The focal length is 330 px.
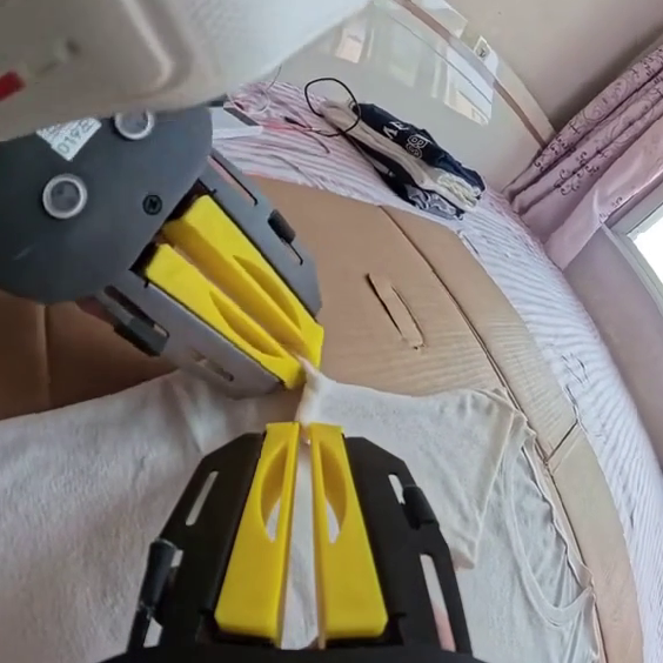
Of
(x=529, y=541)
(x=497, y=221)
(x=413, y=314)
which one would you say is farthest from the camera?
(x=497, y=221)

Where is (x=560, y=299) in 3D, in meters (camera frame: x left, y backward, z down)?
(-1.104, -1.454, -0.222)

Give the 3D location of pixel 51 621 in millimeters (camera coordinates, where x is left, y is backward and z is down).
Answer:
(152, -87, 142)

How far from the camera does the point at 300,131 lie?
0.82 m

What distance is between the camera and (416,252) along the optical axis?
647mm

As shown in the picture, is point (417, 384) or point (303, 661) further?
point (417, 384)

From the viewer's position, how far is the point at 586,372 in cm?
107.1

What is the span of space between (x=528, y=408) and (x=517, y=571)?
1.010 ft

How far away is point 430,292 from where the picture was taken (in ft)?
1.86

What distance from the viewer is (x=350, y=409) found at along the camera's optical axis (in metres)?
0.28

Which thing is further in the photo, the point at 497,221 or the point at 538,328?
the point at 497,221

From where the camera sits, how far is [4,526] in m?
0.10

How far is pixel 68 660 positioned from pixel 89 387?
0.586 feet

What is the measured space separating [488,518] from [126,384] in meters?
0.37

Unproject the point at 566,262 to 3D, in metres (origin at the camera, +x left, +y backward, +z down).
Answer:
(-1.538, -1.958, -0.548)

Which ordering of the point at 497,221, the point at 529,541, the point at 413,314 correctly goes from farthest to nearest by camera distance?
the point at 497,221 > the point at 413,314 > the point at 529,541

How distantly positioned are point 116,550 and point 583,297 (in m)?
2.66

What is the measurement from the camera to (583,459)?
56.9 cm

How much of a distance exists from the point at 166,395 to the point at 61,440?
0.08 m

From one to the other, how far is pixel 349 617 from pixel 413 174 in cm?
98.2

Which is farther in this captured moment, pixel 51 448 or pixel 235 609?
pixel 51 448

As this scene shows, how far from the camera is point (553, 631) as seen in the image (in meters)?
0.25

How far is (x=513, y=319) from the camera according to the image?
2.420 ft
